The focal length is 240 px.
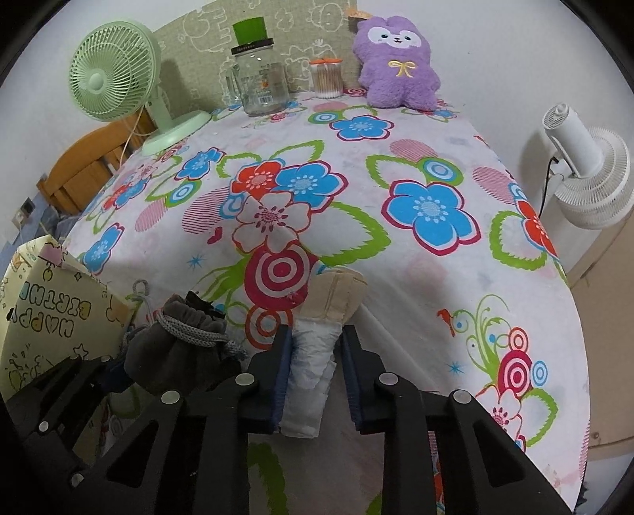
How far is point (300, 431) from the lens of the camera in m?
0.09

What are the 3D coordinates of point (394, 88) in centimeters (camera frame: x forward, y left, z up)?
(28.2, -12.2, 28.1)

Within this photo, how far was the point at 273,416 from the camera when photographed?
0.07 metres

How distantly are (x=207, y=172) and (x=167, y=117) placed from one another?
0.29 meters

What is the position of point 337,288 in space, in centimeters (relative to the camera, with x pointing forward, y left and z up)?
(12.4, -1.1, -0.8)

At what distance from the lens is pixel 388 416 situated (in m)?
0.06

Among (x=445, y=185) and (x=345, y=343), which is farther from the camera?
(x=445, y=185)

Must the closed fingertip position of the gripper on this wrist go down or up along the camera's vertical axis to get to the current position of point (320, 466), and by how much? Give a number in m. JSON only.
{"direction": "down", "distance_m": 0.059}

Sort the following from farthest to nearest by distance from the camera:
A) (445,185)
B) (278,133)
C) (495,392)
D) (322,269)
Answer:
(278,133)
(445,185)
(322,269)
(495,392)

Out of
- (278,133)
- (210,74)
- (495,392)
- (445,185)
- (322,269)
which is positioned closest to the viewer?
(495,392)

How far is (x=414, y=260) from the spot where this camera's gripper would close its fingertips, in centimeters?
8.0

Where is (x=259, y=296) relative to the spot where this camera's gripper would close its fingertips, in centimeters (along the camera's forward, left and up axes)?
(2.3, 3.6, 2.1)

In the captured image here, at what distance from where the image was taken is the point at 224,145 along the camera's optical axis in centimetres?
30.1

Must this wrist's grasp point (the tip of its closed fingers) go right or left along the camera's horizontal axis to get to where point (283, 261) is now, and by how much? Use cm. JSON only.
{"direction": "left", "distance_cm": 2.2}

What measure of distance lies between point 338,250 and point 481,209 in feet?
0.44

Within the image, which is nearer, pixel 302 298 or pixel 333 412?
pixel 333 412

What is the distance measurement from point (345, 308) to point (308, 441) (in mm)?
71

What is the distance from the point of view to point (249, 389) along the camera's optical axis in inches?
2.83

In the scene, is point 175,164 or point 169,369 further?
point 175,164

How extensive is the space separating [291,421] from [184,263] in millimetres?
150

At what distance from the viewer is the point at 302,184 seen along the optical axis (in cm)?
21.1

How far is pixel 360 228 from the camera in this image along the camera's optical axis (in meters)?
0.17

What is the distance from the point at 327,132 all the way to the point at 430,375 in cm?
28.7

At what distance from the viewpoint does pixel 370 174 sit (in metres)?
0.21

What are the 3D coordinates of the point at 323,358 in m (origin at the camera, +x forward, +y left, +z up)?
(0.107, -0.004, -0.040)

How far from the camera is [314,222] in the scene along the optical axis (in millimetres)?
181

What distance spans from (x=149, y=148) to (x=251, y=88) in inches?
9.68
